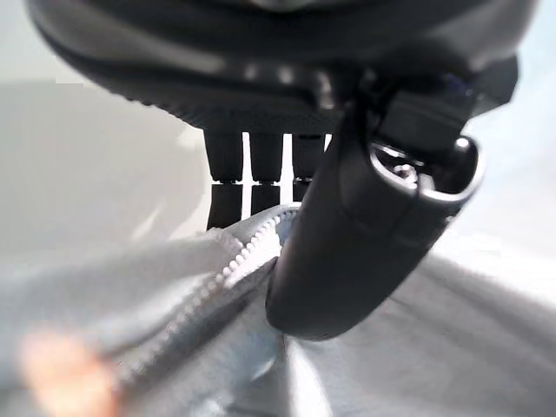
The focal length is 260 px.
Tell me how far into the scene the surface at x=512, y=391 sits, measured from the camera. Report lengths in m. 0.088
Give me the depth of the surface at x=420, y=23. Report lengths in m. 0.040
how far away is the surface at x=357, y=158 from the camera in this shot
Report lengths in m. 0.049
How far would I have to move to get from the surface at x=151, y=232 to the surface at x=238, y=282 in a straight line, in m? 0.130
the surface at x=151, y=232 further from lens than the surface at x=133, y=36
True or false? True.
What is the depth value of the surface at x=516, y=321, in m? 0.091
